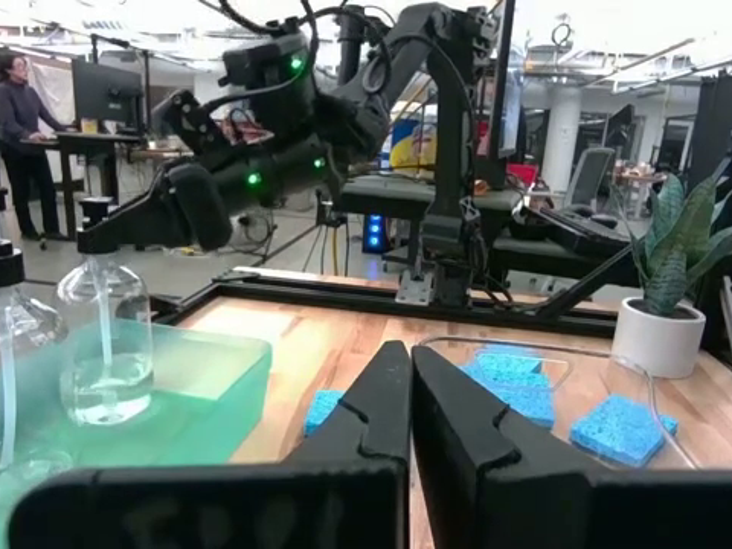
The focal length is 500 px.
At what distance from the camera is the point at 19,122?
134.66 inches

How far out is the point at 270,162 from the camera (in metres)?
0.393

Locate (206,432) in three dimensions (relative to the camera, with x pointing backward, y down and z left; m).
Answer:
(-0.358, 0.115, 0.116)

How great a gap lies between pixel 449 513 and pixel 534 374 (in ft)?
1.735

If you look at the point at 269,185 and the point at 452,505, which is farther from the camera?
the point at 269,185

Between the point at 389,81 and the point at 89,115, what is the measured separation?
3.620 m

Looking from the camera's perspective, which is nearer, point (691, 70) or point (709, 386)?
point (709, 386)

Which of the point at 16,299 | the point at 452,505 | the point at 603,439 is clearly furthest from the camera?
the point at 603,439

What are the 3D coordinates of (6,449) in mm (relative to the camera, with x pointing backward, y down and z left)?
(-348, 124, 256)

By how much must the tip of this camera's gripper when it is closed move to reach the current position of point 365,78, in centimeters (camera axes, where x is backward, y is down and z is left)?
(-34.4, -20.0, 1.1)

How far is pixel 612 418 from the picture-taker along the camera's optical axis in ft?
1.636

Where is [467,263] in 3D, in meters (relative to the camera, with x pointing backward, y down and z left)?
(-0.708, -0.016, -0.146)

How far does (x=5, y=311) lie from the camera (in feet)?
1.081

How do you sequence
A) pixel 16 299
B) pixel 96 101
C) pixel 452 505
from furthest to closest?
pixel 96 101, pixel 16 299, pixel 452 505

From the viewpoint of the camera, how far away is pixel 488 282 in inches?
30.50

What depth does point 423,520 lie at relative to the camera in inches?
12.87

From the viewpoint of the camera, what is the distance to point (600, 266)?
71.1 cm

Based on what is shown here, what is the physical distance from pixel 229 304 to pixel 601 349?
526 millimetres

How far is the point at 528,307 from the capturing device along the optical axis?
0.762 metres

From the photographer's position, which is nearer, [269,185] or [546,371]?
[269,185]

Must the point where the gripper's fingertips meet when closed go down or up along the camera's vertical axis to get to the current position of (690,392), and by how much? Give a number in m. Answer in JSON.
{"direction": "down", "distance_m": 0.118}

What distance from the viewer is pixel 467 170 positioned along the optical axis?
659 millimetres

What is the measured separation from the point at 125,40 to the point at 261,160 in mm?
4586

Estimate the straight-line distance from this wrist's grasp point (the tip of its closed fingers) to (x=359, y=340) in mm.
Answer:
534

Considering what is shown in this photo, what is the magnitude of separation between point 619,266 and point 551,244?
12.1 centimetres

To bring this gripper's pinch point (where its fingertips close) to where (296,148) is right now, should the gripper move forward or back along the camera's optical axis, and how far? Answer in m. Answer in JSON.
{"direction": "forward", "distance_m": 0.291}

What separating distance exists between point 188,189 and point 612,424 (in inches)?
17.76
